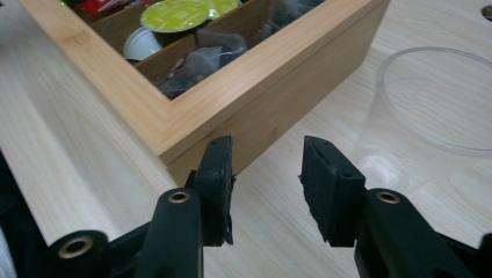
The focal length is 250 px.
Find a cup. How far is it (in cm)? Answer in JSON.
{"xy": [426, 137], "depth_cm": 11.2}
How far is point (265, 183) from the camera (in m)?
0.201
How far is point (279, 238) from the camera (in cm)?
17.8
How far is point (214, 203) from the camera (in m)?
0.073
